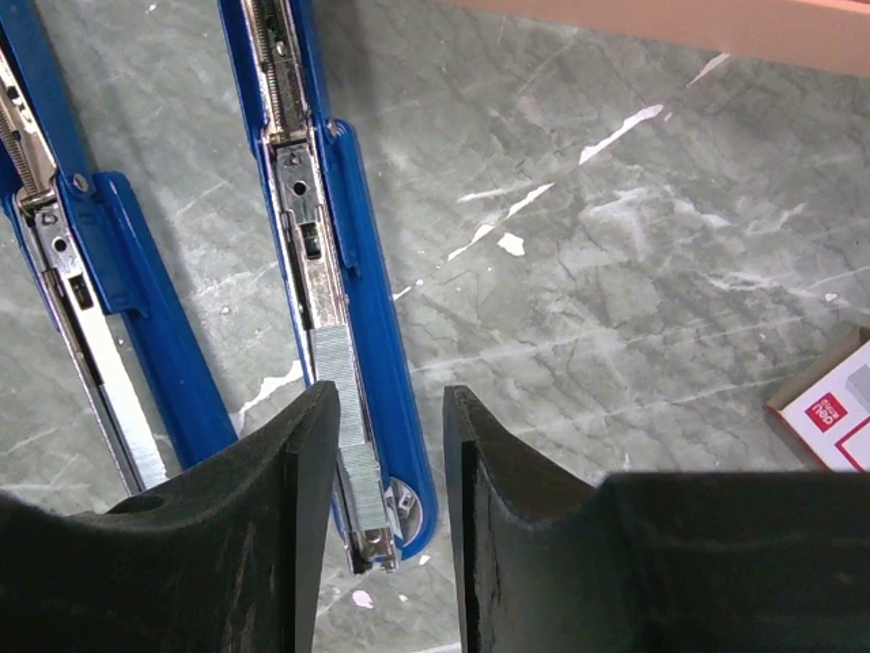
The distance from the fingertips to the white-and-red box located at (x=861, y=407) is fifteen centimetres.
